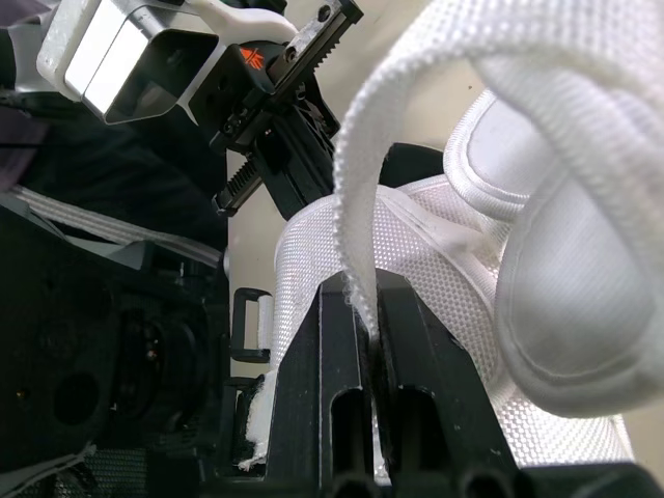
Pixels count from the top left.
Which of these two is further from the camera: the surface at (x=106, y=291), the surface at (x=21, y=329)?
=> The surface at (x=106, y=291).
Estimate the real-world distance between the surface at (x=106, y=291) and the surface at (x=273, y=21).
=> Approx. 0.215 metres.
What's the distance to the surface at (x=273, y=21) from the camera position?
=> Approx. 0.177 metres.
